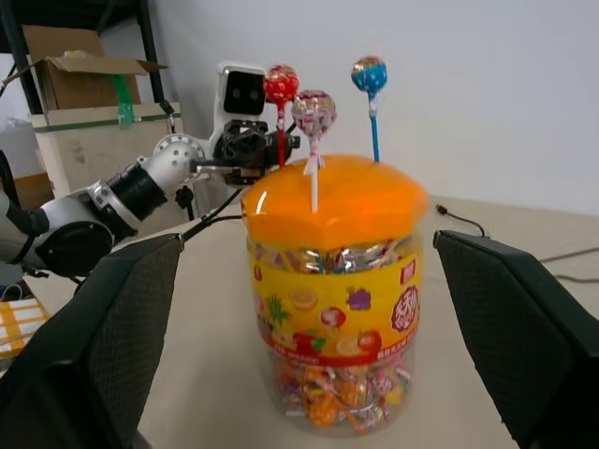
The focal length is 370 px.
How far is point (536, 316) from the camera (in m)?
0.063
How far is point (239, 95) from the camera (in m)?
0.348
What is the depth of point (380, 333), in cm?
24.4
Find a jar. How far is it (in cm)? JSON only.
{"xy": [335, 270], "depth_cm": 22.6}
